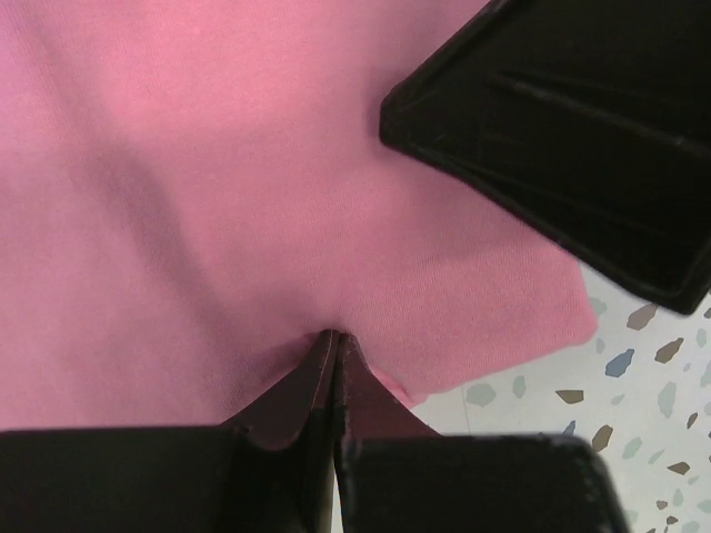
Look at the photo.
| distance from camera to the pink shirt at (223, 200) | 11.8 cm |
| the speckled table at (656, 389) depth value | 22.6 cm |
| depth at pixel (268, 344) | 13.5 cm |
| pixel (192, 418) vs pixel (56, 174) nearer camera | pixel (56, 174) |
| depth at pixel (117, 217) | 11.2 cm |
